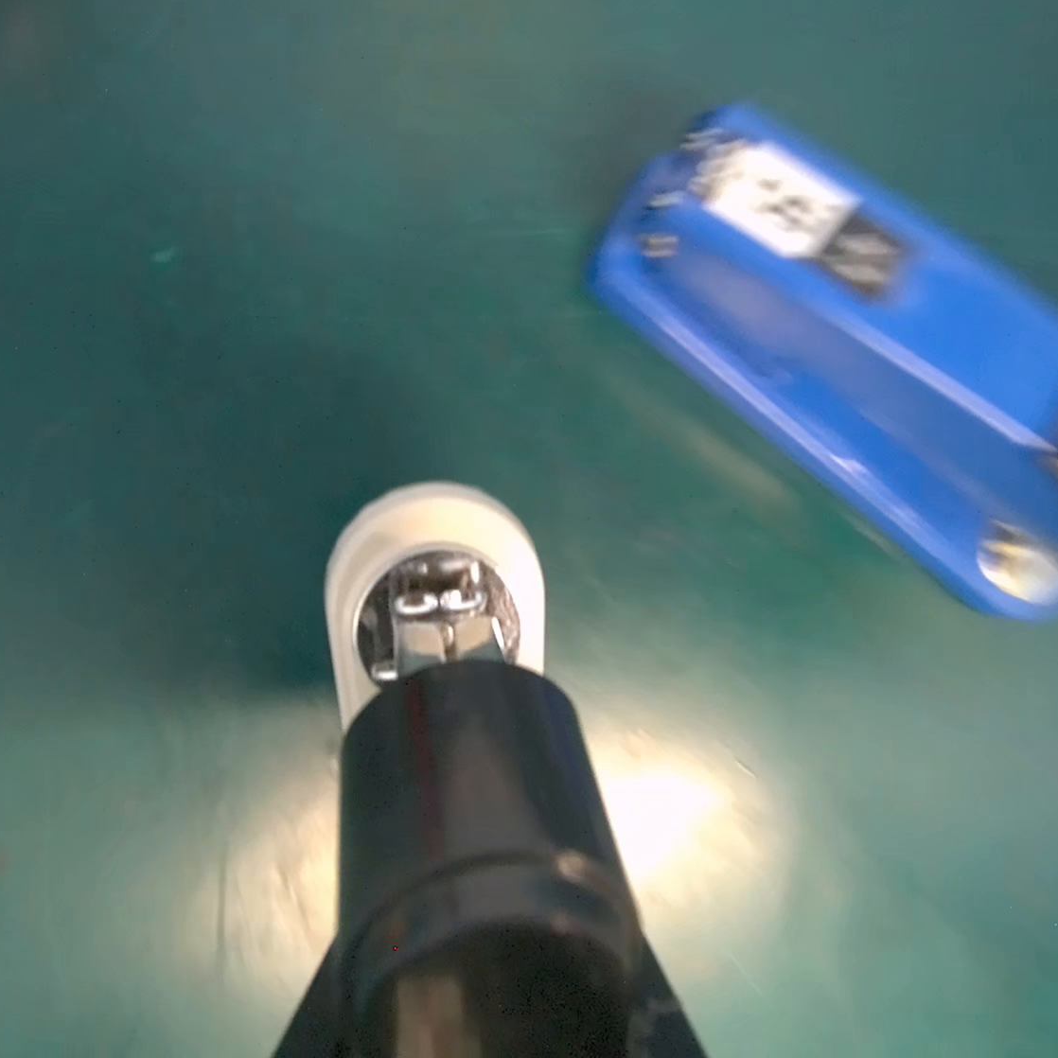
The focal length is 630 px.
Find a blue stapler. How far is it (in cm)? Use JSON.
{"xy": [1010, 440], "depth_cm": 11.8}
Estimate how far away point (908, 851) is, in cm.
18.3
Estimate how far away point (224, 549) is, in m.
0.141
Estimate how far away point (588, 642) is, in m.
0.159
